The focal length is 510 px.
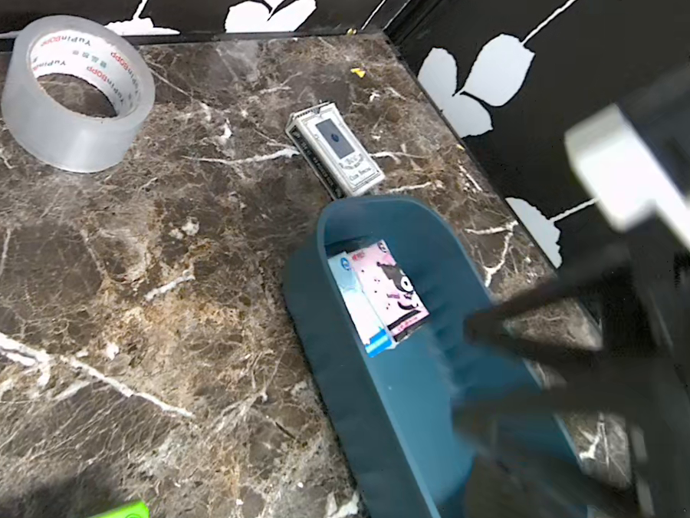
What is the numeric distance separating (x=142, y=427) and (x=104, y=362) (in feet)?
0.135

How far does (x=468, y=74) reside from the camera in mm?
783

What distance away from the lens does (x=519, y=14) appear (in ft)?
2.368

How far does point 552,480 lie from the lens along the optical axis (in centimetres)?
23.6

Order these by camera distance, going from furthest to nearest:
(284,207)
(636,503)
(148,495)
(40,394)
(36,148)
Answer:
(284,207)
(36,148)
(148,495)
(40,394)
(636,503)

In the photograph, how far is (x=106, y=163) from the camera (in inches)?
13.20

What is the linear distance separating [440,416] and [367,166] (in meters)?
0.218

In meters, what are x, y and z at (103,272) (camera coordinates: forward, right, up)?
(0.310, -0.155, -0.009)

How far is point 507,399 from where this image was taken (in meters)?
0.237

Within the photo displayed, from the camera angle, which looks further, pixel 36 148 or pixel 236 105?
pixel 236 105

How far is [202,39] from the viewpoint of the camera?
49.9 centimetres

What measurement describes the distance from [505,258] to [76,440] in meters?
0.516

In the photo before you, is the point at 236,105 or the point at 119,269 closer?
the point at 119,269

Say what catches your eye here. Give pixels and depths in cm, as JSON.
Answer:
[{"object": "playing card box", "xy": [337, 150], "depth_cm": 50.3}]

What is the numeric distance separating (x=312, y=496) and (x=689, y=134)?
0.271m

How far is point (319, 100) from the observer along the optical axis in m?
0.564

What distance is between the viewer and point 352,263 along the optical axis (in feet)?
1.398

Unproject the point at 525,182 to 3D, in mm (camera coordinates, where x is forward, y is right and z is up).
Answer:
(794, 240, 106)
